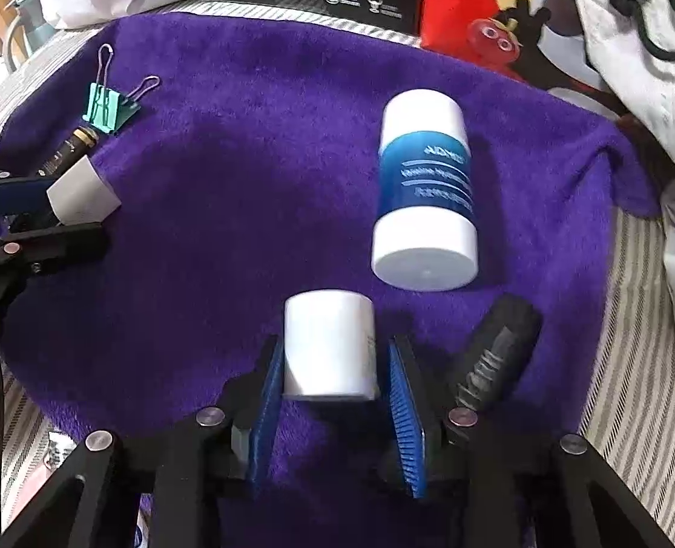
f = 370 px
The camera sees the spot at [183, 335] at a depth of 0.135 m.
The camera sees the spot at [146, 34] at a depth of 0.194 m.
The camera sees the spot at [588, 222] at a depth of 0.119 m.
The camera sees the spot at [104, 317] at a depth of 0.138 m.
The camera sees the spot at [585, 258] at a depth of 0.113 m.
